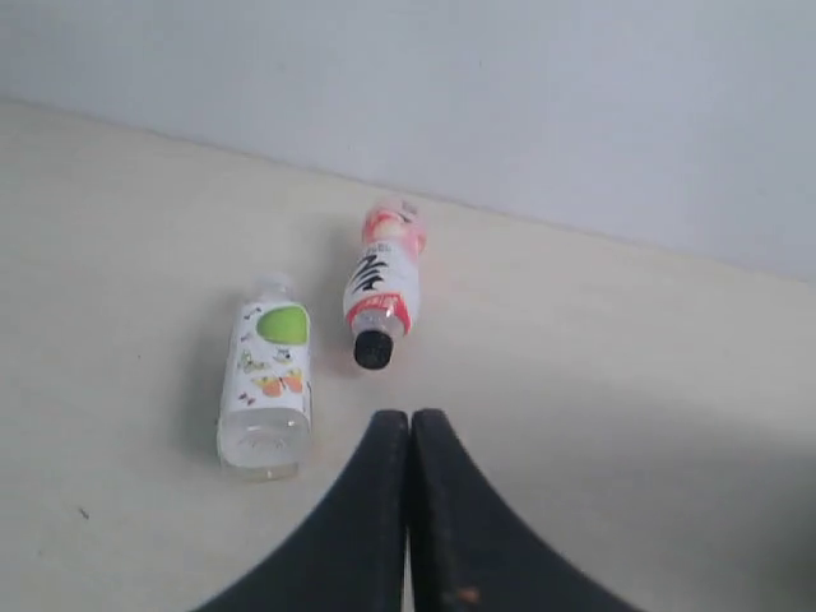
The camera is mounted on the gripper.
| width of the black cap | 2.9 cm |
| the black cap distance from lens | 49.6 cm |
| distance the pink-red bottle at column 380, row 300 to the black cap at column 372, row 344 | 3.9 cm |
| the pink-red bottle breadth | 6.1 cm |
